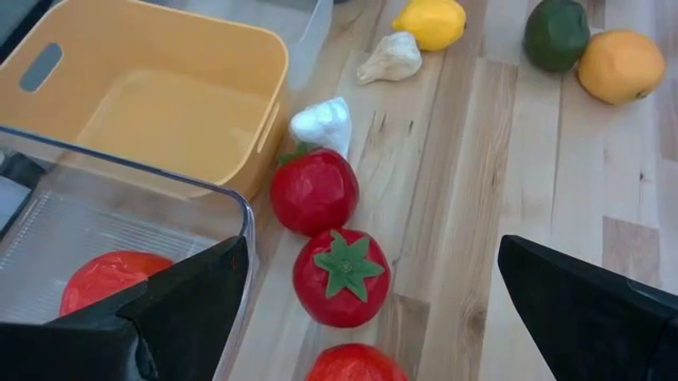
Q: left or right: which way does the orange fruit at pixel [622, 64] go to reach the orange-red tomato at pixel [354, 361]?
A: left
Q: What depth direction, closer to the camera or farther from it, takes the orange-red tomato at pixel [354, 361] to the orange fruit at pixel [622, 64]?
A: farther
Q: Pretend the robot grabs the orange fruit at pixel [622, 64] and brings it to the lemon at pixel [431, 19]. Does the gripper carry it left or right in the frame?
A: left
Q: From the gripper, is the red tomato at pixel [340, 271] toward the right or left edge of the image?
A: left
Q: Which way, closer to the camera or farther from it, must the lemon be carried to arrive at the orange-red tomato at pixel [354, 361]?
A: closer
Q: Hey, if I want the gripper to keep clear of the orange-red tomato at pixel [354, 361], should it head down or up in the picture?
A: up
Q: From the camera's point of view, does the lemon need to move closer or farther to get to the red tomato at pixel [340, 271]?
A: closer
